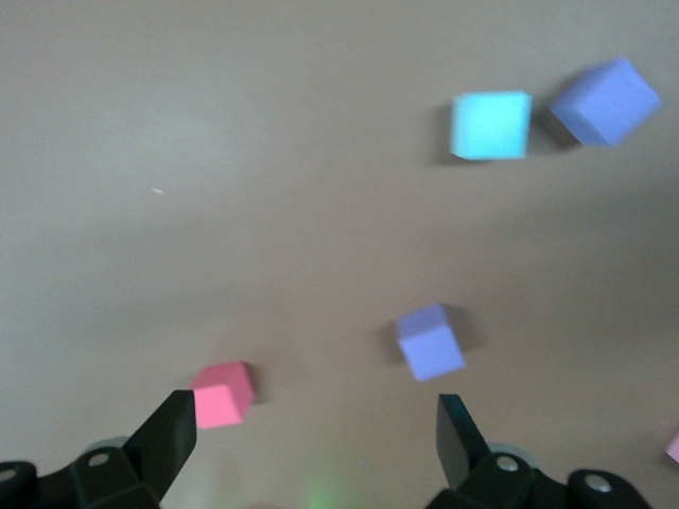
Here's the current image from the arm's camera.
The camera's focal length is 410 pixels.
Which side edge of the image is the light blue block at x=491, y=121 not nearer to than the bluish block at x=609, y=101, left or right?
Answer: right
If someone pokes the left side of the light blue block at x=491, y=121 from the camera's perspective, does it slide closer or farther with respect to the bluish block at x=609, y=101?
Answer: closer
